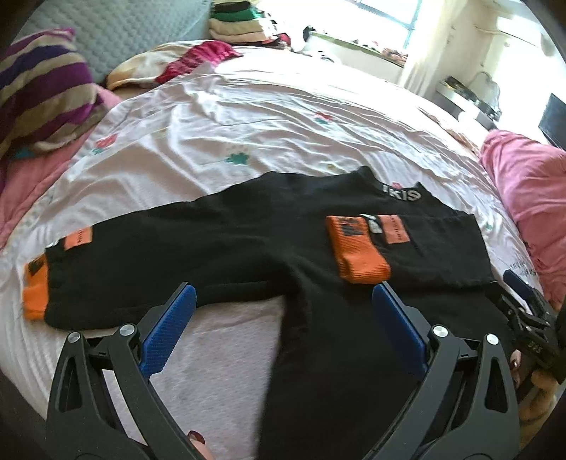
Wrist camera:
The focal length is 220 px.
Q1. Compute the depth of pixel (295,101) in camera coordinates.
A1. 505 millimeters.

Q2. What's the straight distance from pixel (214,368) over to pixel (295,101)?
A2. 576 millimeters.

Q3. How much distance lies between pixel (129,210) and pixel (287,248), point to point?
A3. 198 millimeters.

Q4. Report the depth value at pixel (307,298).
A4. 181 millimeters.

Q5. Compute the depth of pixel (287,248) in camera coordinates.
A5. 210 millimeters.

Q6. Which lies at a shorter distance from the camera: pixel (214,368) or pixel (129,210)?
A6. Pixel (214,368).

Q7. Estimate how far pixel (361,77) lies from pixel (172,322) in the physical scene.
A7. 1490 millimeters.

